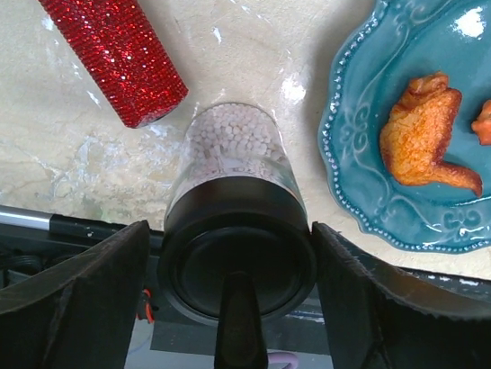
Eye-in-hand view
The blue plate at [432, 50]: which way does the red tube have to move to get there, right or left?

right

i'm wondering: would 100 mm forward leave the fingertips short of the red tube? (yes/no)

no

